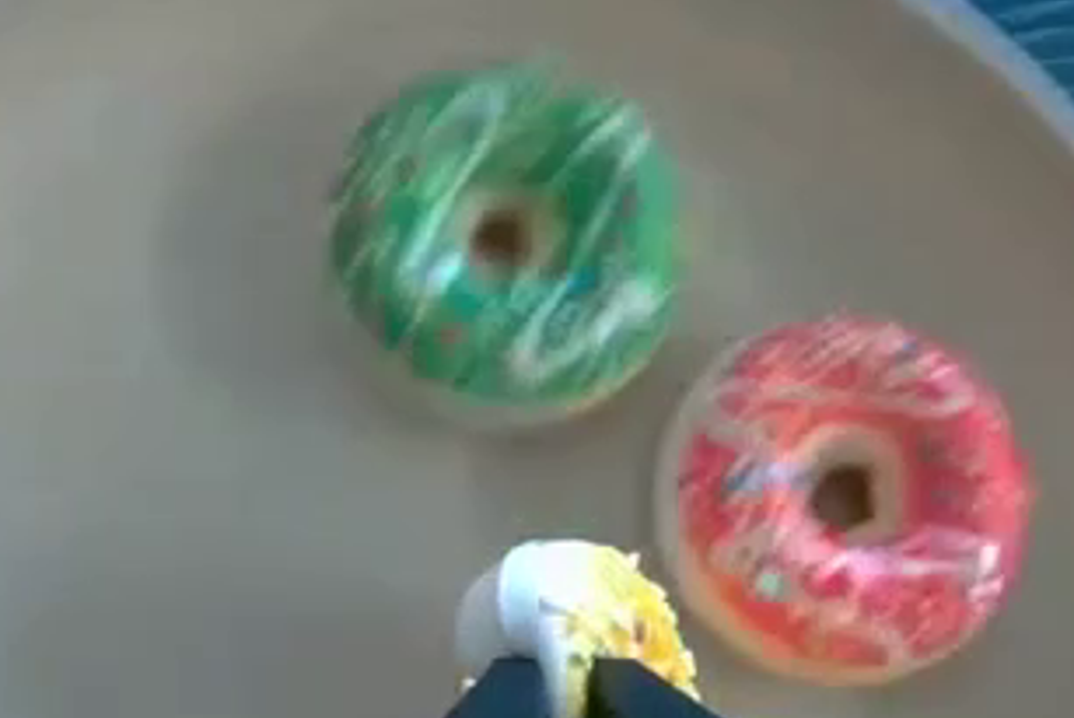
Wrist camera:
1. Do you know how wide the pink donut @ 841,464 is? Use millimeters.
about 47 millimeters
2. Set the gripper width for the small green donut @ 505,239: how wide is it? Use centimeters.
about 4.5 centimeters
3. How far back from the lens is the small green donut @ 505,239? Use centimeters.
about 15.2 centimeters
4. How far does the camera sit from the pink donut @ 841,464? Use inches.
about 6.0 inches
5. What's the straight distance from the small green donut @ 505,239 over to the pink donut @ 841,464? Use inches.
about 2.1 inches
